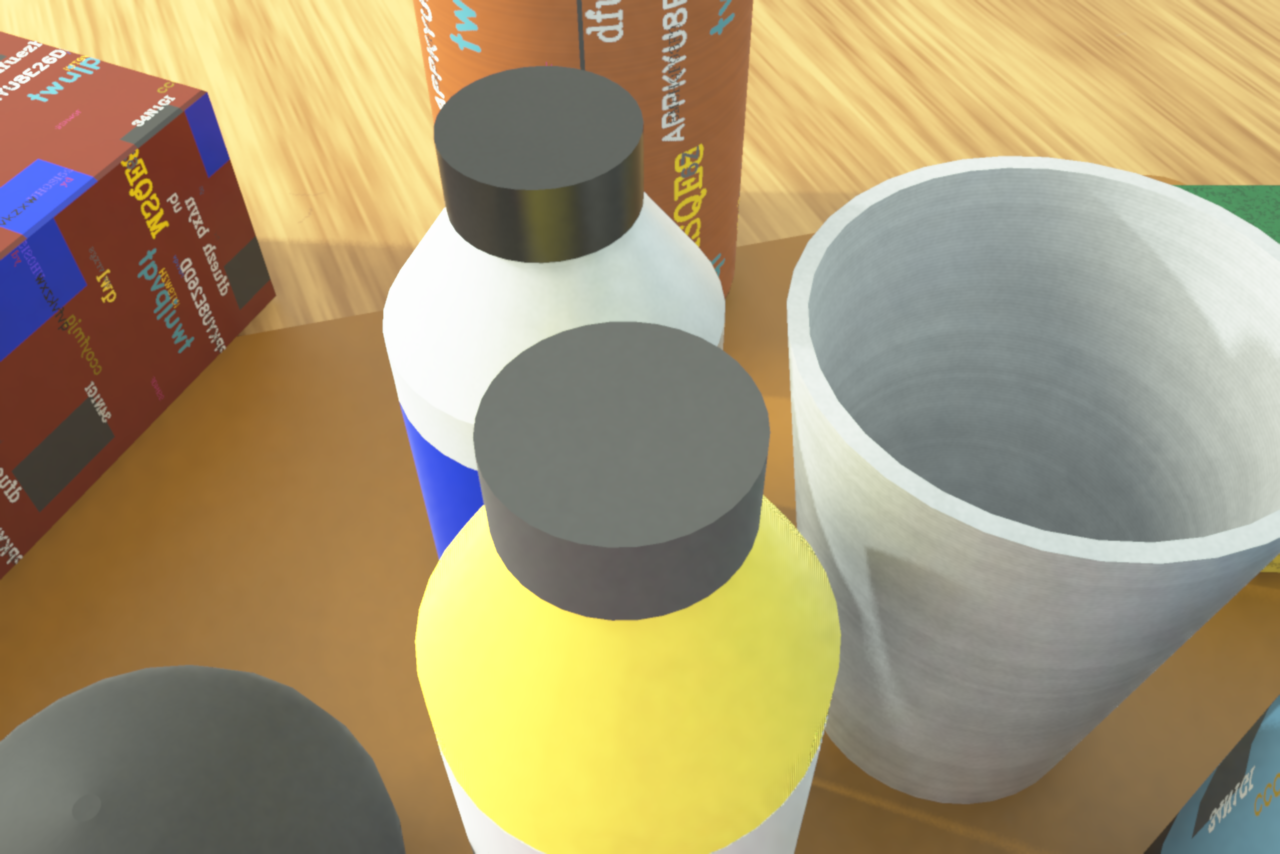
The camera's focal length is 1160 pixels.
The extra depth of point 608,285 over the bottle near 627,611 is 5.4cm.
In the comparison between point 1274,487 and the cup near 1038,415, the closer to the camera is point 1274,487.
Between point 339,694 and the bottle near 627,611, the distance is 13.8cm.
Point 425,49 appears at a camera distance of 24.8cm.
Relative to the camera, point 988,667 sits at a depth of 16.7cm.
The distance from the camera to point 749,662 is 12.7cm.
